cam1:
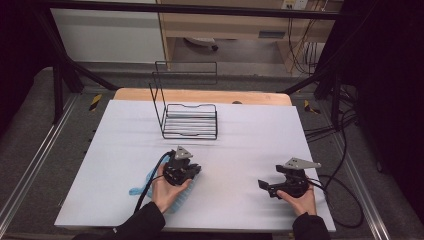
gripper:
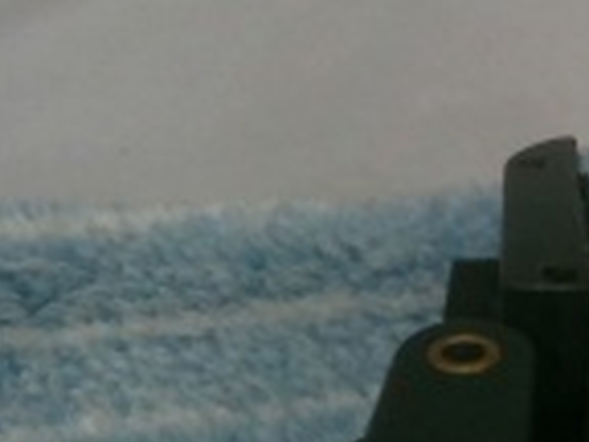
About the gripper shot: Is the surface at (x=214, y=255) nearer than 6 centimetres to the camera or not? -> Nope
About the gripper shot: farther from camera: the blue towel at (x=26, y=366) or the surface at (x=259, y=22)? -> The surface at (x=259, y=22)
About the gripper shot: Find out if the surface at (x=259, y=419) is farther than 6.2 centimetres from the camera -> Yep
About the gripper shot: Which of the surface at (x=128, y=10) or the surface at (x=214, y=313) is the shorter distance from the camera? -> The surface at (x=214, y=313)
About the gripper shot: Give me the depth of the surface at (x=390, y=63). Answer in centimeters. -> 16.5 centimetres
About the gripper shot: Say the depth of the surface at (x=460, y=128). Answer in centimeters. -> 15.8 centimetres
